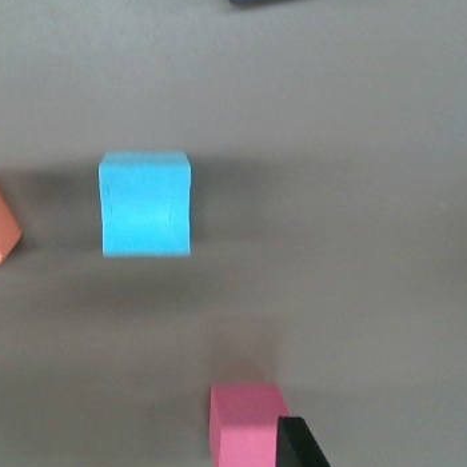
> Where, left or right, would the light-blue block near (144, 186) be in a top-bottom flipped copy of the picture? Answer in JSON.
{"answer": "left"}
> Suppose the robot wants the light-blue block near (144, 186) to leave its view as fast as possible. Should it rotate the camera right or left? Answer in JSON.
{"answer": "right"}
